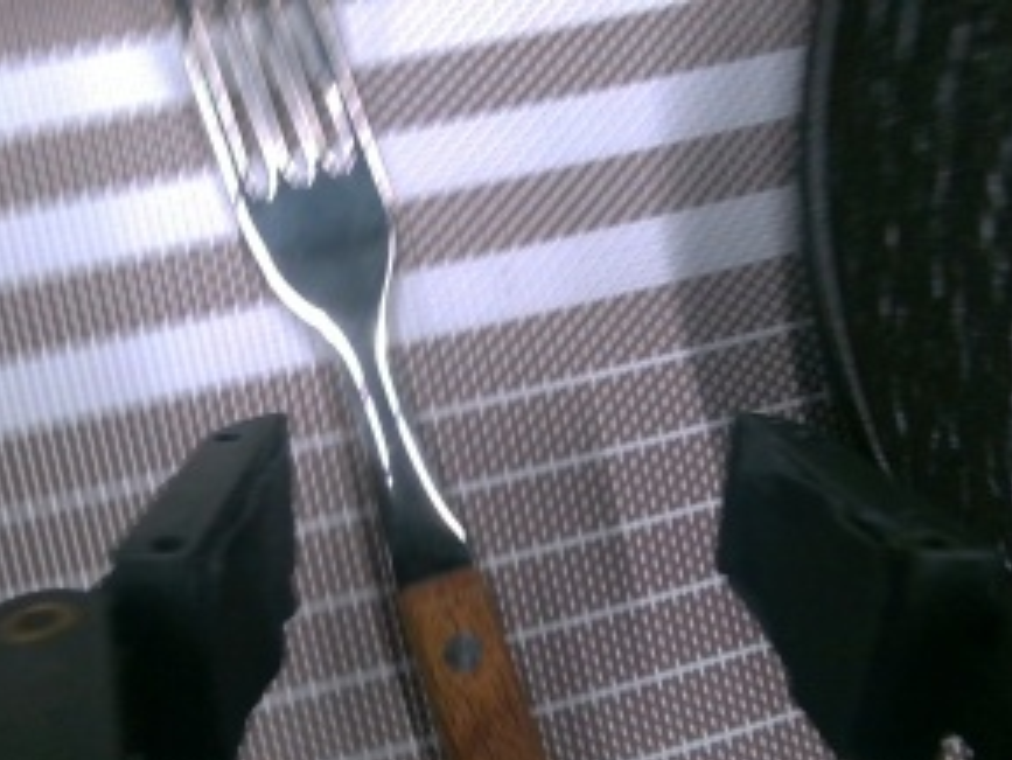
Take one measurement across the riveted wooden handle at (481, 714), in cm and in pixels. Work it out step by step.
True span ≈ 1.3 cm
Edge pixels: (442, 728), (522, 700)
Apparent span = √((522 − 442)² + (728 − 700)²) = 85 px
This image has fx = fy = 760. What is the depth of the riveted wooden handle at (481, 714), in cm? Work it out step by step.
Depth = focal length × true span / apparent span = 760 × 1.3 / 85 = 11.6 cm
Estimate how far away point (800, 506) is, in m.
0.08
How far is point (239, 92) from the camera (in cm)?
12.0
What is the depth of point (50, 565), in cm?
11.8
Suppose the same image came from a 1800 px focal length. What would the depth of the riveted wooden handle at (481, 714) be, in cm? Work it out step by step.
Depth = focal length × true span / apparent span = 1800 × 1.3 / 85 = 27.5 cm
